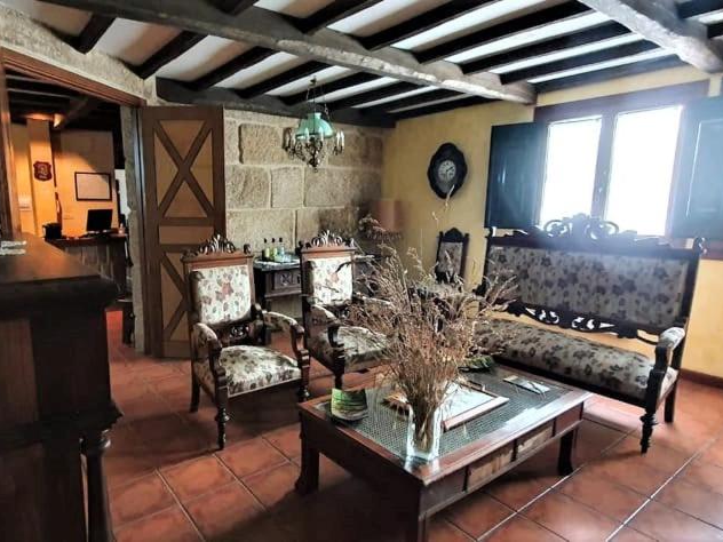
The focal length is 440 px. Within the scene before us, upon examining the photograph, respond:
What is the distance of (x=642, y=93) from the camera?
12.0 ft

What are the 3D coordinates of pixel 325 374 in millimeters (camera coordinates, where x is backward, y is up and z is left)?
(-3306, -775, 293)

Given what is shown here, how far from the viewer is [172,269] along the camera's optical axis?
3.50 metres

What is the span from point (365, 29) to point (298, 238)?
2404 mm

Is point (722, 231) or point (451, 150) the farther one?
point (451, 150)

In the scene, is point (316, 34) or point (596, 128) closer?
point (316, 34)

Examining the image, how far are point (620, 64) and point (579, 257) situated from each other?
1506 millimetres

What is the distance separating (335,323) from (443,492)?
1217mm

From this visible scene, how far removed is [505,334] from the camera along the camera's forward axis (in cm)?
266

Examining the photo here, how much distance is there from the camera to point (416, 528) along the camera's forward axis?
1.54 metres

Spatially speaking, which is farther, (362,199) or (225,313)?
(362,199)

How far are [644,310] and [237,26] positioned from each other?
2.91m

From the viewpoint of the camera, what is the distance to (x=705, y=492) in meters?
2.28

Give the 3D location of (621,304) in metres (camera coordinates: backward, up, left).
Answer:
(-3.13, -0.22, -1.62)

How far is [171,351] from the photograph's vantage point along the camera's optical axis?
3541 millimetres

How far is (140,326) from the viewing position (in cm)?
361

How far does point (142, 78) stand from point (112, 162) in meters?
3.83

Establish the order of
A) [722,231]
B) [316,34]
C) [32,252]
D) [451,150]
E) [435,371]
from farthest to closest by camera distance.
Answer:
[451,150] → [722,231] → [316,34] → [435,371] → [32,252]

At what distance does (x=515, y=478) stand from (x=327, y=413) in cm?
103

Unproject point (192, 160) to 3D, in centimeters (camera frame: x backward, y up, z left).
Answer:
(-340, 89, 137)

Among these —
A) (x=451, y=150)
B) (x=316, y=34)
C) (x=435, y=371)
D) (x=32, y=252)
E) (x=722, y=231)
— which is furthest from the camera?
(x=451, y=150)

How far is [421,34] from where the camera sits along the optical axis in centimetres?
280

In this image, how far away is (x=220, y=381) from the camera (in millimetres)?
2213
